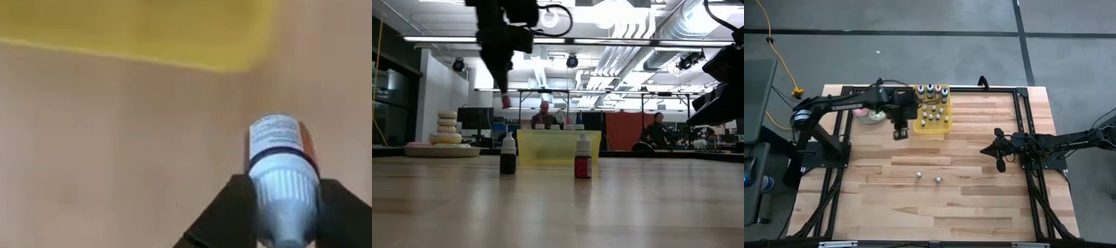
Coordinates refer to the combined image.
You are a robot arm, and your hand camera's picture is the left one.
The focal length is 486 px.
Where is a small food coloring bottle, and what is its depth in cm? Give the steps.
Location: (281, 164)
Edge pixels: (256, 193), (318, 182)
Apparent size = √((318 - 256)² + (193 - 182)²) = 63 px
Real size ≈ 1.4 cm
Distance = focal length · real size / apparent size = 486 · 1.4 / 63 = 10.8 cm
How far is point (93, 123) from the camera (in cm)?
24.7
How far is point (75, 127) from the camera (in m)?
0.25
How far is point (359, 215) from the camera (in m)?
0.09
